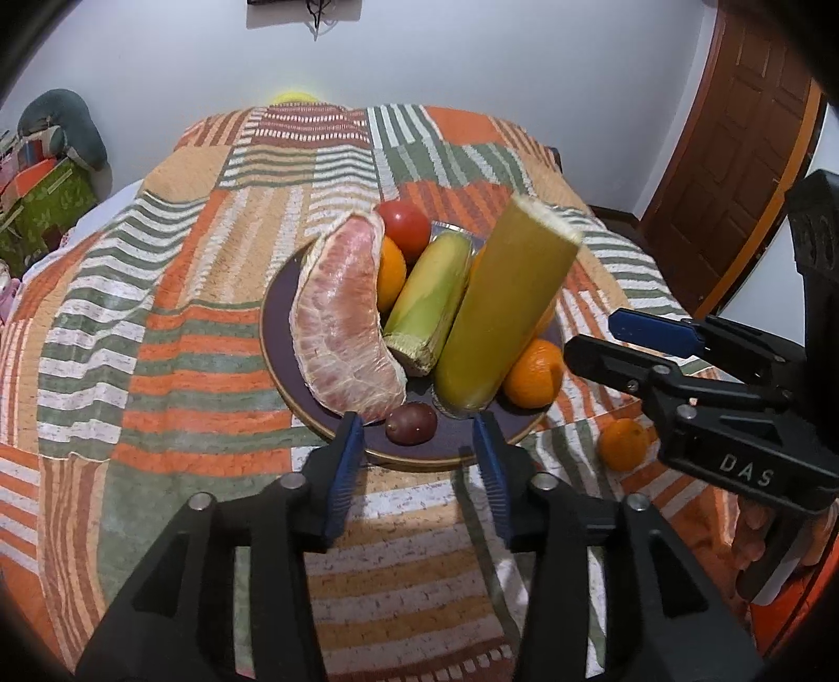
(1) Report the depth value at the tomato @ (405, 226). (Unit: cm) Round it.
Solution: Roughly 21 cm from the viewpoint.
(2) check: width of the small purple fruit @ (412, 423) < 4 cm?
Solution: Yep
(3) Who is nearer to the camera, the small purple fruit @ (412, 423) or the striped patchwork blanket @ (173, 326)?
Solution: The closer one is the small purple fruit.
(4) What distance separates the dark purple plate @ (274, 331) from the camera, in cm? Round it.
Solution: It's roughly 17 cm from the lens.
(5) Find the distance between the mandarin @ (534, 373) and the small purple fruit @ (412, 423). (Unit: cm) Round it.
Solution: Looks like 6 cm.
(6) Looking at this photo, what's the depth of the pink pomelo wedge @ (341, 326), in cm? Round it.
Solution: 14 cm, roughly.
